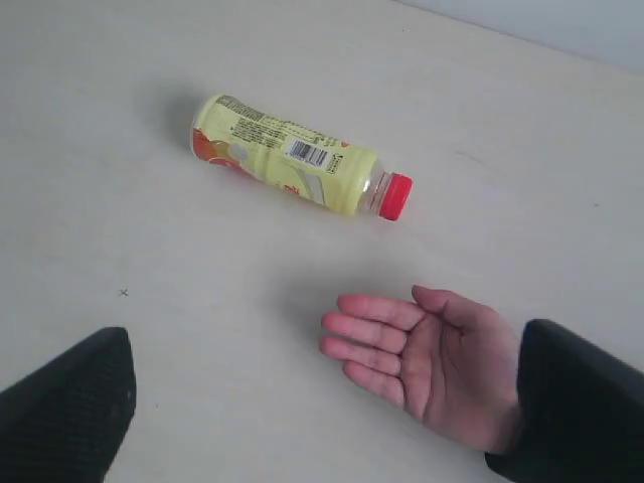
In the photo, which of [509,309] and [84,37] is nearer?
[509,309]

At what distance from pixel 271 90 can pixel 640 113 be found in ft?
1.165

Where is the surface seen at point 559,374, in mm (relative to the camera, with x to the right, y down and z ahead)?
(48, 31, 101)

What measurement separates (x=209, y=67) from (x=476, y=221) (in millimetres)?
310

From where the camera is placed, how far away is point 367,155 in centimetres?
41.9

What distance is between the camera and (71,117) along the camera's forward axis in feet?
1.680

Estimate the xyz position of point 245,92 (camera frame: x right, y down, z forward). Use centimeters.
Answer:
(-7.7, -13.3, 50.7)

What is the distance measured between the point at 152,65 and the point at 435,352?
40.1 centimetres

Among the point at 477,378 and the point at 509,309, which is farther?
the point at 509,309

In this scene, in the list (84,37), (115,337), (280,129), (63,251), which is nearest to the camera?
(115,337)

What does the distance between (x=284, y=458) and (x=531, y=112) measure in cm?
38.7

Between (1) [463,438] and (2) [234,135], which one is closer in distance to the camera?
(1) [463,438]

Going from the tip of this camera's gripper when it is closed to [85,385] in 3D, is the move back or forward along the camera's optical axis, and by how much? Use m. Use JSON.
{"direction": "back", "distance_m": 0.023}

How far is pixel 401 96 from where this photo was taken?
1.623ft

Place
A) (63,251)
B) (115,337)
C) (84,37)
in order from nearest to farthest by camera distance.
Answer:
(115,337) < (63,251) < (84,37)

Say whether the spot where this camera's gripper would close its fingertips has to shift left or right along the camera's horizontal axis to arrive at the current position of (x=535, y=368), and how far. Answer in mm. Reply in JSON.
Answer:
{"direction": "right", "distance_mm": 46}

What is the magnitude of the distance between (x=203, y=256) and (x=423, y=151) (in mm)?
231

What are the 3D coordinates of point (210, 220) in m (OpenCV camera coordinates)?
(-0.104, -0.001, 0.473)

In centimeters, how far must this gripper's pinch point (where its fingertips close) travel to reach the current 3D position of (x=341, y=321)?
24.0

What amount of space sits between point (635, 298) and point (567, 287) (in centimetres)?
5.6

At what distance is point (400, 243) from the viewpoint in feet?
1.494

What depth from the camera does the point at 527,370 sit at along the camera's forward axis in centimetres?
11.5

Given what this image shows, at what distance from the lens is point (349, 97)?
1.635ft

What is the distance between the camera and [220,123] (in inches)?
17.08

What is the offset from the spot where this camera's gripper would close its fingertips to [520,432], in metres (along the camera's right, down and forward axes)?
(0.123, 0.097, 0.192)

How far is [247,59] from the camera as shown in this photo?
51.7cm

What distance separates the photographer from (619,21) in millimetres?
433
